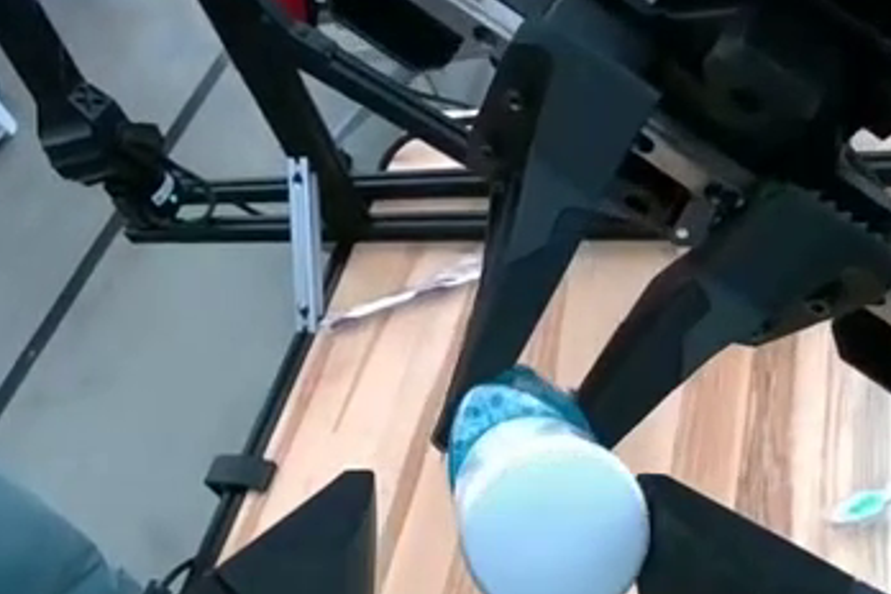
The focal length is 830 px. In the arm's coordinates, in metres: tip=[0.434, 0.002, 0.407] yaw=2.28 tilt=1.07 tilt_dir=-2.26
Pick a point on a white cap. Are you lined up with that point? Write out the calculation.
White cap: pixel (551, 523)
Spot straight below the gripper: (504, 506)
Gap right in the image ~ 0.006 m
Gap up in the image ~ -0.008 m
Image right, in the arm's axes = (cos(yaw), sin(yaw)) = (cos(2.28), sin(2.28)) = (-0.651, 0.759)
Image up, in the arm's axes = (-sin(yaw), cos(yaw)) = (-0.759, -0.651)
Move = gap right * image right + gap up * image up = 0.006 * (-0.651, 0.759) + (-0.008) * (-0.759, -0.651) = (0.002, 0.010) m
New position = tip + move = (0.434, 0.002) + (0.002, 0.010) = (0.436, 0.012) m
Distance to move = sqrt(0.002**2 + 0.010**2) = 0.010 m
Lined up (within 0.02 m)? 0.010 < 0.02, so yes
